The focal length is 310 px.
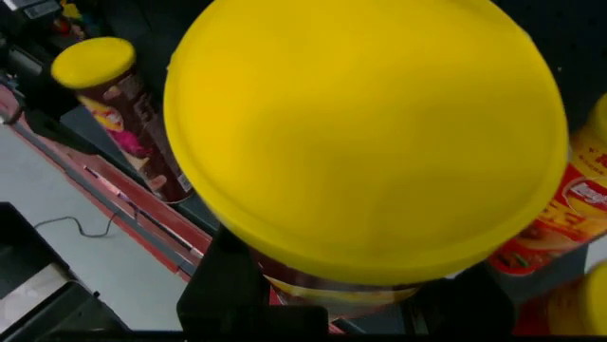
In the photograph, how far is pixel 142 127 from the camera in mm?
317

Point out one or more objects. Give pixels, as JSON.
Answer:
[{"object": "black cord", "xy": [78, 224]}]

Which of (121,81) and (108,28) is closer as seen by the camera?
(121,81)

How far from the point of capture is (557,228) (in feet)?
0.874

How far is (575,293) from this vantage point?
0.159 m

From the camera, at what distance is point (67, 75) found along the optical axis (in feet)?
0.888

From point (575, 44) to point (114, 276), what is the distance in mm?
1496

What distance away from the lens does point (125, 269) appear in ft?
4.153

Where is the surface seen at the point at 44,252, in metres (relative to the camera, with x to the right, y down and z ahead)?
(-0.422, 0.130, 0.511)

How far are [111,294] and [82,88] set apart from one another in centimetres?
123.2

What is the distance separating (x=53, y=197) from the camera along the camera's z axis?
1488 millimetres

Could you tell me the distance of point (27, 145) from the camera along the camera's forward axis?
165.9 centimetres

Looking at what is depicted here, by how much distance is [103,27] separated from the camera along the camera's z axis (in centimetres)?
56.2

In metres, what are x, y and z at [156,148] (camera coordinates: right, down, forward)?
(-0.161, -0.026, 0.343)

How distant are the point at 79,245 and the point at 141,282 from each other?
372 mm

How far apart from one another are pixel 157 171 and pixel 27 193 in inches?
63.92

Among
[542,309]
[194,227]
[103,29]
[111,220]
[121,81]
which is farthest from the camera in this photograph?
[111,220]

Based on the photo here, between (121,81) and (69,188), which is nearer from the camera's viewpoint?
(121,81)
